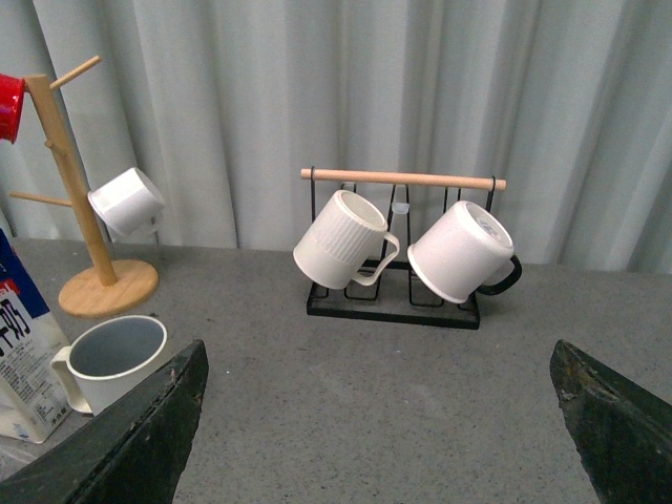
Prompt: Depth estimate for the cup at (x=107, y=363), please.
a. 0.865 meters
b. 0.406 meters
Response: b. 0.406 meters

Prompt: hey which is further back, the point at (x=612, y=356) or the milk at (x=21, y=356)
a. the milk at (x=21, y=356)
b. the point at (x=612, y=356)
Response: b. the point at (x=612, y=356)

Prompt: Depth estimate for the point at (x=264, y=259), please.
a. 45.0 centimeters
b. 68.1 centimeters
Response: b. 68.1 centimeters

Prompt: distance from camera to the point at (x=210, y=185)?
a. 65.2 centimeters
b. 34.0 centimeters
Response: a. 65.2 centimeters

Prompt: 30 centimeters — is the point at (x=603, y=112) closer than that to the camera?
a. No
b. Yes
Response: a. No

